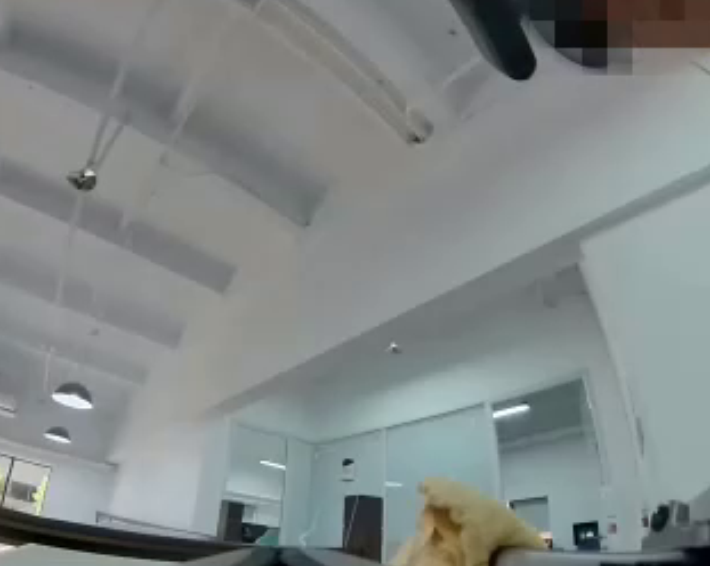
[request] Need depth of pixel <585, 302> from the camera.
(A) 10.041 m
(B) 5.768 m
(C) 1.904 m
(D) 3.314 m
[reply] D
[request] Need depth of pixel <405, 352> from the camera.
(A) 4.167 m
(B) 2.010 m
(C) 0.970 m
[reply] A
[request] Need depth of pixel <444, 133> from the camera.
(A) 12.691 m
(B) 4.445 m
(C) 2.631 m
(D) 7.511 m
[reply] C
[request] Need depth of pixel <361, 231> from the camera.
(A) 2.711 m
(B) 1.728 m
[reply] A
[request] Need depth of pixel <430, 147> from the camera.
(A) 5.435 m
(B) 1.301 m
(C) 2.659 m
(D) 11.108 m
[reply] C
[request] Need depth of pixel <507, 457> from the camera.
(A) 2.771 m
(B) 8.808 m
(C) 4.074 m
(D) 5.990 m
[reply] C
